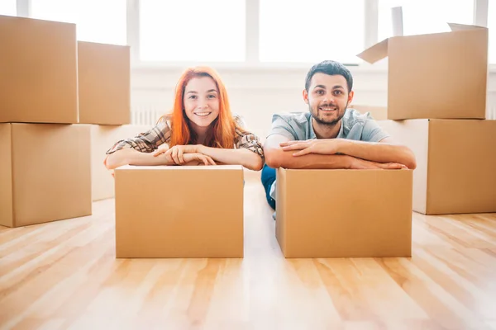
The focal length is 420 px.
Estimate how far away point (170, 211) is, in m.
1.208
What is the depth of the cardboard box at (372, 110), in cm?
284.7
